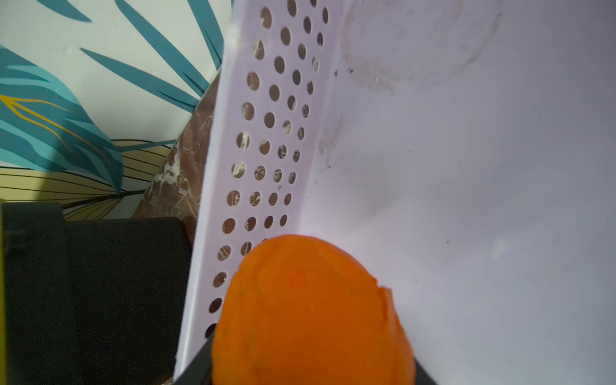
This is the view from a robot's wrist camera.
(1) How far away from the fingertips is the purple basket at <266, 133>? Report lengths in cm. Just the number.
Solution: 9.0
